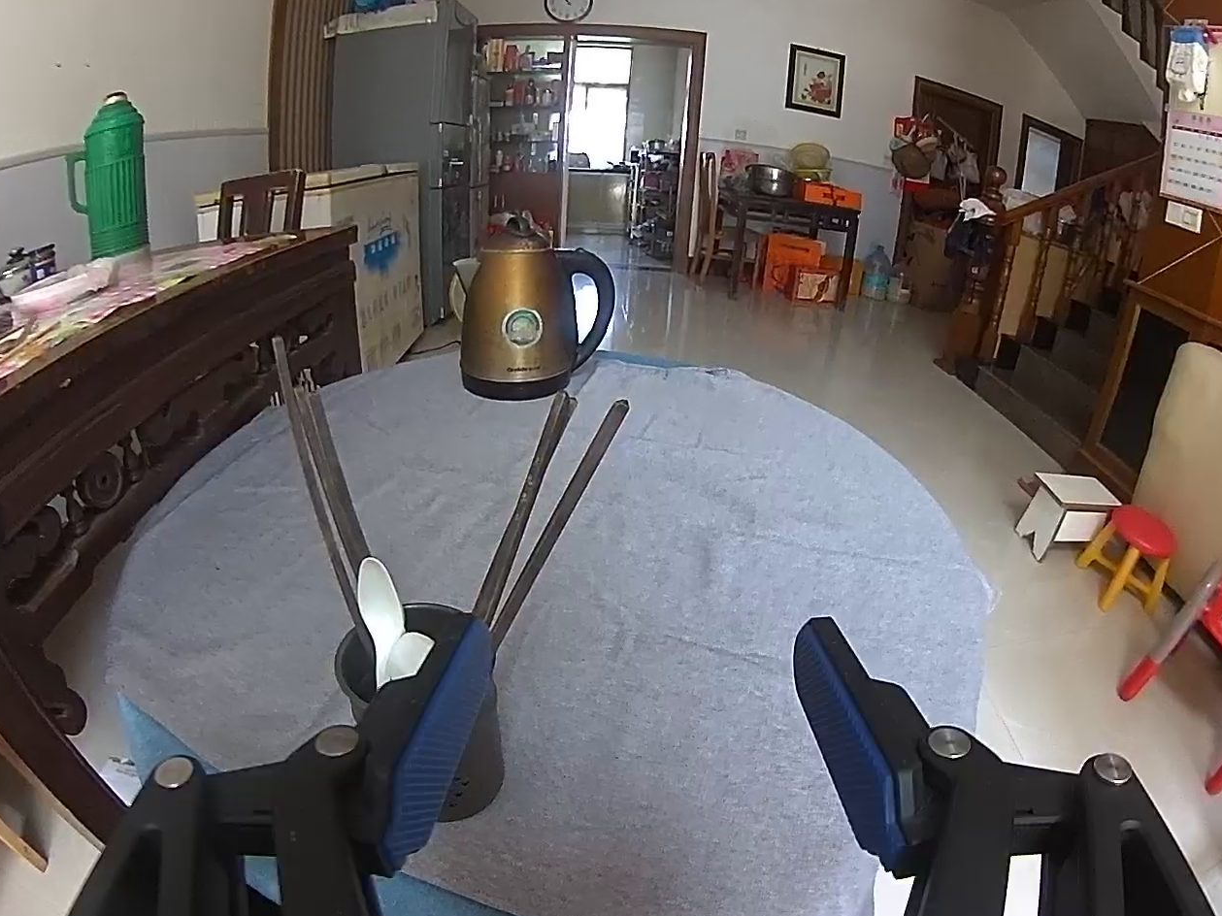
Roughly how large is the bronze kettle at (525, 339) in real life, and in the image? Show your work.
Real size ≈ 20.9 cm
Edges: (504, 398), (559, 249)
Size in pixels = sqrt((559 - 504)^2 + (398 - 249)^2) = 159 px
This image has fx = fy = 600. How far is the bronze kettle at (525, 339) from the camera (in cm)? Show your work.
Distance from the camera = focal length * real size / size in pixels = 600 * 20.9 / 159 = 78.9 cm
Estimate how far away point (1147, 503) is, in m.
1.363
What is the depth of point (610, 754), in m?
0.331
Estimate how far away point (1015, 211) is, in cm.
246.4
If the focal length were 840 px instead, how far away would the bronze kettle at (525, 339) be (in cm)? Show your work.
Distance from the camera = focal length * real size / size in pixels = 840 * 20.9 / 159 = 110.4 cm
